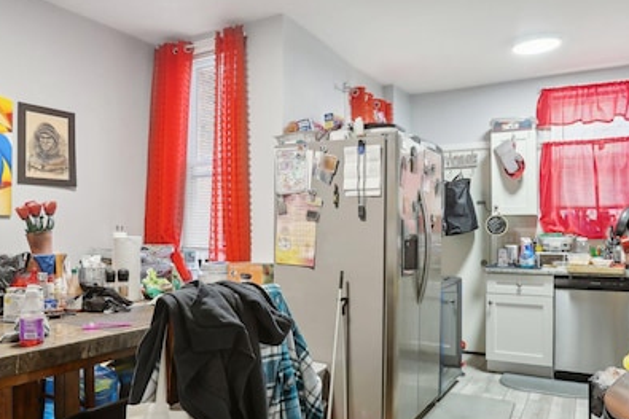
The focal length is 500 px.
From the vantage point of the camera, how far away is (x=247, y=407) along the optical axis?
1.23m

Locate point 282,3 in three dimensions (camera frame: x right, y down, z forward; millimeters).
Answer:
(-210, -1322, 3337)

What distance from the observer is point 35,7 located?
3.20 metres

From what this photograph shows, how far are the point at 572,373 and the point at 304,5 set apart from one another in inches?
139

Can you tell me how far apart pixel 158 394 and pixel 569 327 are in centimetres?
379

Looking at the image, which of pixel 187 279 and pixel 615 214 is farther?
pixel 615 214

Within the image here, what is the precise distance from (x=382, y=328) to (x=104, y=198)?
218 cm

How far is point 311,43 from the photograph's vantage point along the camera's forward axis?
3831 millimetres

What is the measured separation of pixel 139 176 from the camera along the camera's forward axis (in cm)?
385

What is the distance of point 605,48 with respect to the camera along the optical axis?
4.11 meters

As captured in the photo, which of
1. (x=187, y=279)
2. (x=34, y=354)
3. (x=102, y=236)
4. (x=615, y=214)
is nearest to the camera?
(x=34, y=354)

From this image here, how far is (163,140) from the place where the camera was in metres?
3.81

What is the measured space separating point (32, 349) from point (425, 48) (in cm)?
369

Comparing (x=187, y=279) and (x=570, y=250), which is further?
(x=570, y=250)

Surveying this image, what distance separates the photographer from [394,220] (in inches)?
109

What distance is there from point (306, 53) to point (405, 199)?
1.51 metres

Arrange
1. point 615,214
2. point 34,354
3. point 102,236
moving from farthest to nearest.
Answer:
point 615,214
point 102,236
point 34,354

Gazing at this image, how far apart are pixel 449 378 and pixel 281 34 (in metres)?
2.82

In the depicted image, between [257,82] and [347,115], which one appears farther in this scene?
[347,115]

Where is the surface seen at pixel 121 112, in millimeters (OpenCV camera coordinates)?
(-1428, -709, 3735)

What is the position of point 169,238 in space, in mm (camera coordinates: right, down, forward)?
(-1103, 225, 3778)

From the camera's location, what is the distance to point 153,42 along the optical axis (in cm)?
393

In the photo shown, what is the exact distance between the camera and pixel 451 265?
4.84 metres
